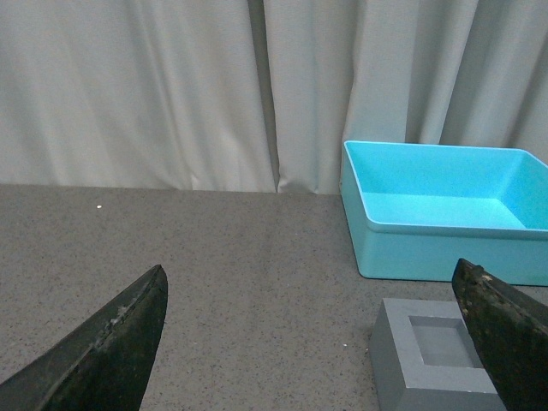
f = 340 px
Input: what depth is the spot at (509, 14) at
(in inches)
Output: 19.6 in
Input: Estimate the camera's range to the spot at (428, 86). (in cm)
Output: 56.1 cm
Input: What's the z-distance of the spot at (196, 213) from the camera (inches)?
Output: 23.3 in
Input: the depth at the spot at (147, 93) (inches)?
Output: 22.2 in
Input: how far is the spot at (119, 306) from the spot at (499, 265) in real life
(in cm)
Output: 48.7 cm
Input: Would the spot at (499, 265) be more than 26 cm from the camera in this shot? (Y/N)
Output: Y
